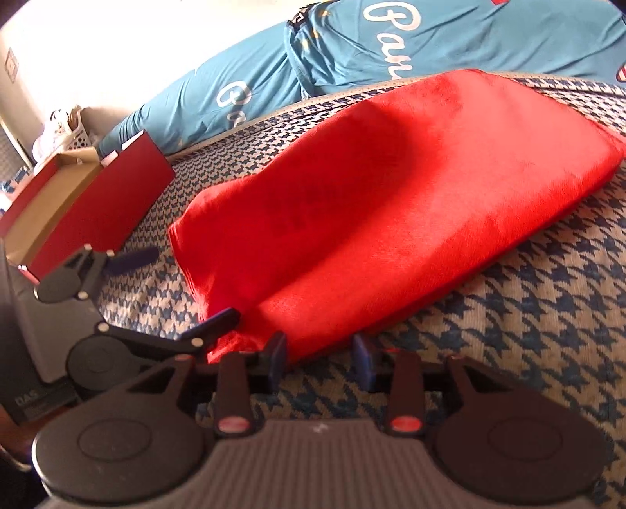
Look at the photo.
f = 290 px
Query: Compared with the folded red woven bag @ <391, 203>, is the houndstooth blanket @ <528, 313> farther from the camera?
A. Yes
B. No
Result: B. No
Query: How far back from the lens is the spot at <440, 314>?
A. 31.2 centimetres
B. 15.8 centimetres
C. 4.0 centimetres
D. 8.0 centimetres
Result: B. 15.8 centimetres
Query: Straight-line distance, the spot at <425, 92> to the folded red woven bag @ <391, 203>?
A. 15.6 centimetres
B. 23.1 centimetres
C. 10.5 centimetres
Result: A. 15.6 centimetres
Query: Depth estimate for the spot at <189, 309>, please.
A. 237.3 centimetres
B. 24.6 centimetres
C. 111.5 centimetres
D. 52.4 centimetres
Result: B. 24.6 centimetres
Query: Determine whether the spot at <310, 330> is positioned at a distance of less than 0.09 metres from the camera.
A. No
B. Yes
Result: A. No
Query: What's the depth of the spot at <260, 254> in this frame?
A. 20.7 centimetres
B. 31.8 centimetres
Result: A. 20.7 centimetres
